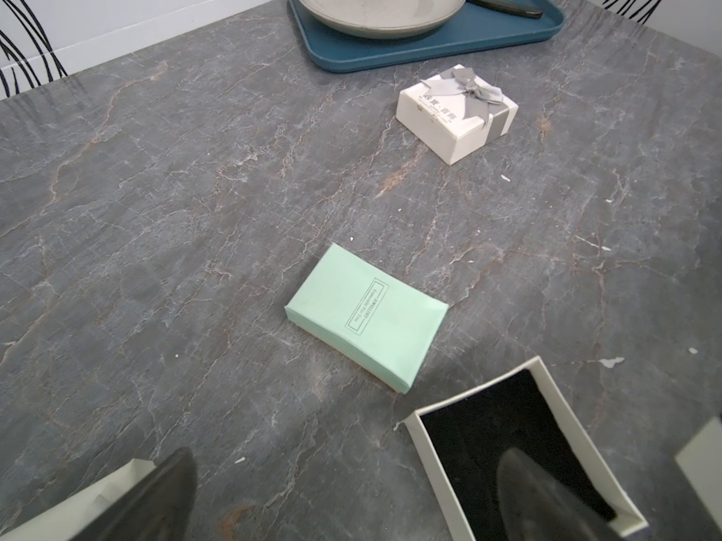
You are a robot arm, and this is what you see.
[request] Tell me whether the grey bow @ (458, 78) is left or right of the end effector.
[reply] right
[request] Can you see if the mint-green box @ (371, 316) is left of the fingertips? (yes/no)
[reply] no
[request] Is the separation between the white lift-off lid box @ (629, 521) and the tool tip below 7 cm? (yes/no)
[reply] no
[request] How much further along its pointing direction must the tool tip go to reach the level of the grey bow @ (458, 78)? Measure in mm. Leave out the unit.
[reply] 270
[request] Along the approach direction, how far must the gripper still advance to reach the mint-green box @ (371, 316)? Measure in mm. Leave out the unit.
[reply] 86
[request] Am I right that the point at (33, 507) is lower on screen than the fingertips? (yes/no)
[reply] yes
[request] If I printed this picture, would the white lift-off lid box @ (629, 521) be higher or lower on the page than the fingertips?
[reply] lower
